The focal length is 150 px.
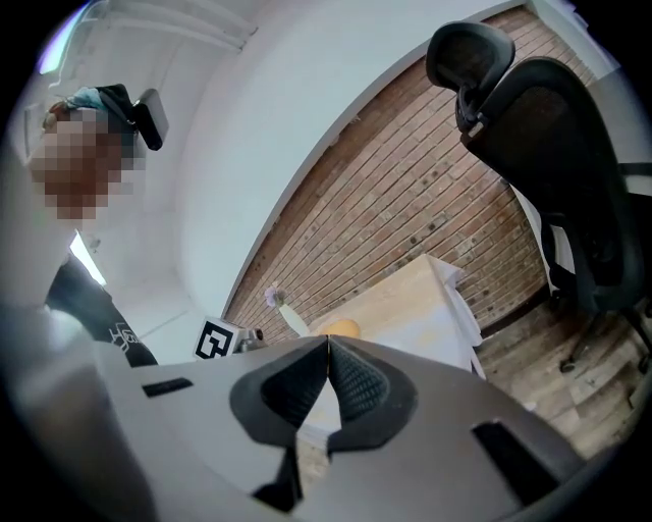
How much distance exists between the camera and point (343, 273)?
3.145 ft

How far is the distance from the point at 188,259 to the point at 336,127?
8.600 feet

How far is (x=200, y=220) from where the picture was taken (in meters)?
1.359

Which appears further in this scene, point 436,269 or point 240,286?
point 240,286

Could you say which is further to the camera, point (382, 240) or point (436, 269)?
point (382, 240)

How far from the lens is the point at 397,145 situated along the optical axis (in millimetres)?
598

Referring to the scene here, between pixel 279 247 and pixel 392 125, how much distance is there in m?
1.043

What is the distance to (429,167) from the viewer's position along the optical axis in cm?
57.3

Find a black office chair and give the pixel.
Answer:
[550, 134]

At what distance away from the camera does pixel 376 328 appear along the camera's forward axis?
1.299ft

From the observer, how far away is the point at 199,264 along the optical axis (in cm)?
172.7

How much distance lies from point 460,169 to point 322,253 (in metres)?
0.876

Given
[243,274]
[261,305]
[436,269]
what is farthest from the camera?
[261,305]

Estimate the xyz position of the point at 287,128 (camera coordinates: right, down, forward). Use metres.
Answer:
(-0.217, -0.710, 0.666)

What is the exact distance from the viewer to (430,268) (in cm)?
44.0

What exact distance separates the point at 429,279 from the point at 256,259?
1.319m

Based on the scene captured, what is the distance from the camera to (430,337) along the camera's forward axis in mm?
229

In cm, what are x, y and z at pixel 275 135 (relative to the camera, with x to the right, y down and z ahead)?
(-29.8, -71.4, 70.6)
